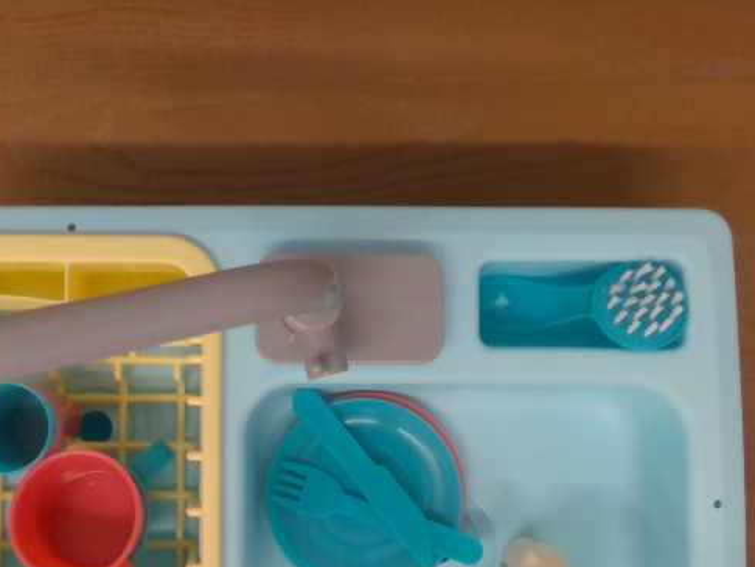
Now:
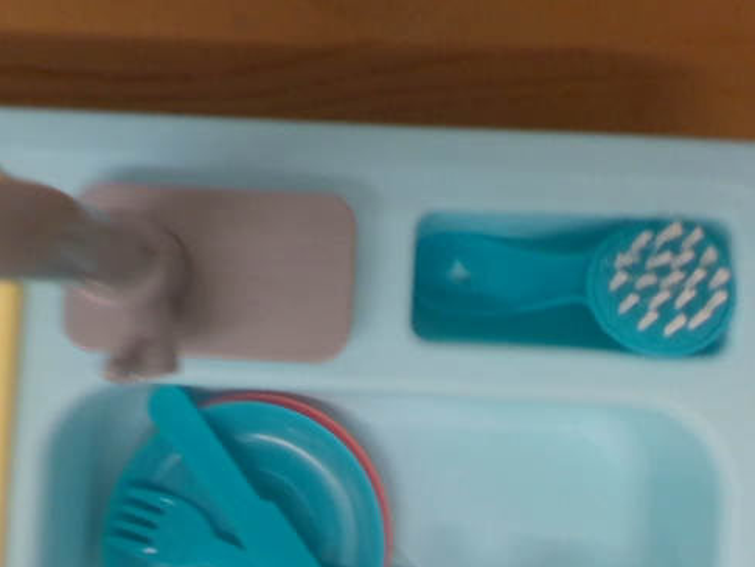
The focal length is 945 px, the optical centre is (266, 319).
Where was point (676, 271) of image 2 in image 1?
[649, 294]
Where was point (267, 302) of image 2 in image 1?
[391, 326]
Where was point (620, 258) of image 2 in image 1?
[613, 287]
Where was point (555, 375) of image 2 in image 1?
[576, 365]
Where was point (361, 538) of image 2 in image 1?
[445, 488]
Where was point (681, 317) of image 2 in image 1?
[654, 324]
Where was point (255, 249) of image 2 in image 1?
[381, 292]
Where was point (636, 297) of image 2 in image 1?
[625, 312]
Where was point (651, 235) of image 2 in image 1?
[632, 272]
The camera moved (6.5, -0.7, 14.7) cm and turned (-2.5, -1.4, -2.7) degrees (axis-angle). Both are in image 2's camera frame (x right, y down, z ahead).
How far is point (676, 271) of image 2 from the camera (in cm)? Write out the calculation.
In image 1: (649, 294)
Lens distortion: small
Corrected for the turn = (649, 294) rotated by (2.5, 1.4, 2.7) degrees = (679, 271)
Shift in x = 679 - 676 = 3 px, too small to triangulate
Depth ~ 27.0 cm
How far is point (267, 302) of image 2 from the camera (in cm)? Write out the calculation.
In image 1: (391, 326)
Lens distortion: small
Corrected for the turn = (391, 326) rotated by (2.5, 1.4, 2.7) degrees = (415, 291)
Shift in x = 415 - 267 = 148 px
Pixels from centre = 415 - 266 = 149 px
Depth = (focal length * move right - pixels from centre * move ahead) / shift = (945 * 6.5 - 149 * 14.7) / 148 = (6142.5 - 2190.3) / 148 = 3952.2 / 148 = 26.7 cm
